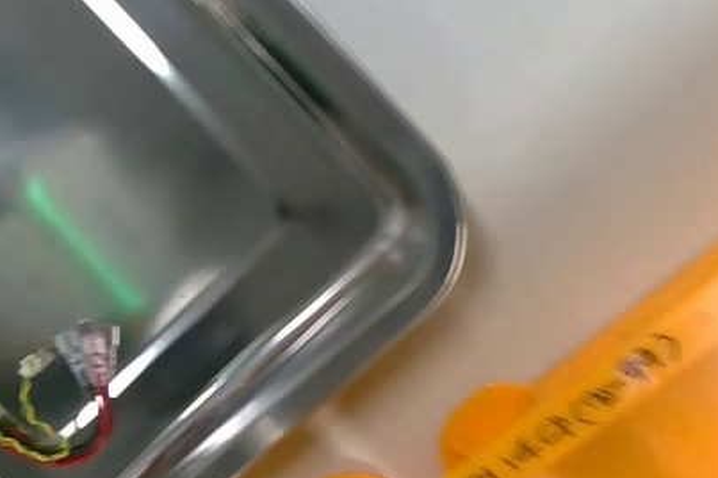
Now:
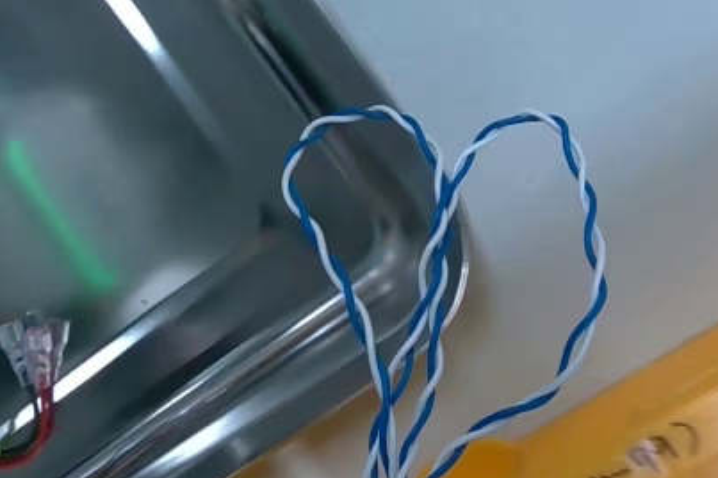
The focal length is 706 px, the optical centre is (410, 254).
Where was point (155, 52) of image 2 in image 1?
[166, 75]
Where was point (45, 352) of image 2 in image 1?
[99, 354]
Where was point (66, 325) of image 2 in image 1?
[115, 329]
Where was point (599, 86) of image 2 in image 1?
[563, 53]
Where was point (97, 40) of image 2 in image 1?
[109, 67]
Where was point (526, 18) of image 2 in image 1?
[491, 0]
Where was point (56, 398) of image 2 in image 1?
[112, 396]
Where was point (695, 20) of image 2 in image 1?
out of view
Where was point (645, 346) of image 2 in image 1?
[634, 282]
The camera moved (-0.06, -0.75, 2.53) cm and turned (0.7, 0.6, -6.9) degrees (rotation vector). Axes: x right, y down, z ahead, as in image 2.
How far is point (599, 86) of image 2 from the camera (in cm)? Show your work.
Match in image 1: (563, 53)
Lens distortion: small
With the camera's turn undone = (563, 53) rotated by (-0.7, -0.6, 6.9) degrees = (577, 82)
Disparity in x = 577 - 599 = -22 px
Pixels from centre = 577 - 410 = 167 px
Depth = (focal length * move right - pixels from centre * move ahead) / disparity = (706 * (-0.06) - 167 * 2.53) / (-22) = (-42.36 - 422.51) / (-22) = -464.87 / (-22) = 21.1 cm
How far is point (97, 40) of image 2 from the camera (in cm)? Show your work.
Match in image 1: (109, 67)
Lens distortion: small
With the camera's turn undone = (109, 67) rotated by (-0.7, -0.6, 6.9) degrees = (126, 40)
Disparity in x = 126 - 97 = 29 px
Pixels from centre = 126 - 410 = -284 px
Depth = (focal length * move right - pixels from centre * move ahead) / disparity = (706 * (-0.06) - (-284) * 2.53) / 29 = (-42.36 - (-718.52)) / 29 = 676.16 / 29 = 23.3 cm
